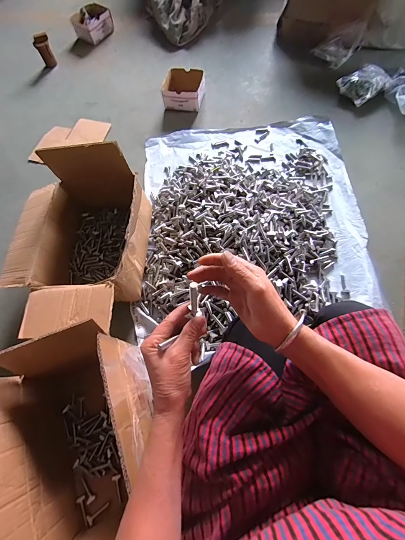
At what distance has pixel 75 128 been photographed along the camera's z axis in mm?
1038

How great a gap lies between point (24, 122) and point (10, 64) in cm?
45.8

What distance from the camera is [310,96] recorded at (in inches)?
41.08

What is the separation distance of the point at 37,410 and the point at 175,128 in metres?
1.024

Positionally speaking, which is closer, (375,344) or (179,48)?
(375,344)

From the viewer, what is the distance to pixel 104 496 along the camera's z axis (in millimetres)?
627

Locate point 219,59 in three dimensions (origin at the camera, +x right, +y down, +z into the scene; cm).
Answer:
(7.8, -98.8, 117.8)

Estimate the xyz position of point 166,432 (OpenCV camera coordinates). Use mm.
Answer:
(-41, 182, 307)

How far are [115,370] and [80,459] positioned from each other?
303 millimetres

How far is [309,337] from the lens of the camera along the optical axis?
309 mm

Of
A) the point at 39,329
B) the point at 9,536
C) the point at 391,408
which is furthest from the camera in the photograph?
the point at 39,329

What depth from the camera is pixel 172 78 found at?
3.363 ft

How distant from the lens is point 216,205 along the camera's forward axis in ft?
2.600

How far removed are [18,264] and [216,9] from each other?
1.575 meters

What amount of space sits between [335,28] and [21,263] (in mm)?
1475

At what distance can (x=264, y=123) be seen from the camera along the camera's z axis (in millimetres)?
1036

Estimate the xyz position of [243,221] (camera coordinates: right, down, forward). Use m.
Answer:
(0.121, -0.147, 0.775)

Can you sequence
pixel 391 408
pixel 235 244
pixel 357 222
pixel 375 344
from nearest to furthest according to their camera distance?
1. pixel 391 408
2. pixel 375 344
3. pixel 235 244
4. pixel 357 222

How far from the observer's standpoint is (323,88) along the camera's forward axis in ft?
3.403

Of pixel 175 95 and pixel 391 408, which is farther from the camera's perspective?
pixel 175 95

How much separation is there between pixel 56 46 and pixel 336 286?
1.710 metres

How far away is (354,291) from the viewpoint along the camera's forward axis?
0.760 m

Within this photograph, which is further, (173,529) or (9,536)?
(9,536)
